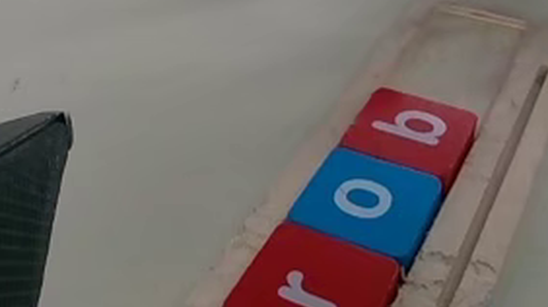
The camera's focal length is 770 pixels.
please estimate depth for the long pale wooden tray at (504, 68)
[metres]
I'd estimate 0.247 metres.
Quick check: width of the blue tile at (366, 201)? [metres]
The blue tile at (366, 201): about 0.031 metres.
